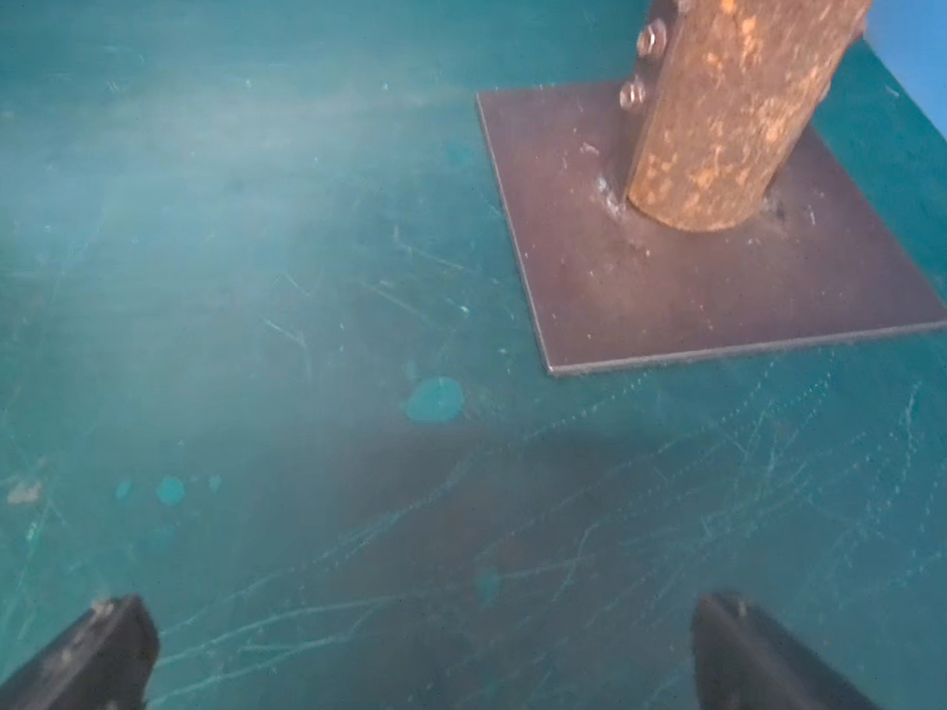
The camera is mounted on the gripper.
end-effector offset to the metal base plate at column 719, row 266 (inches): right by 4.6 / up by 0.2 / forward by 6.0
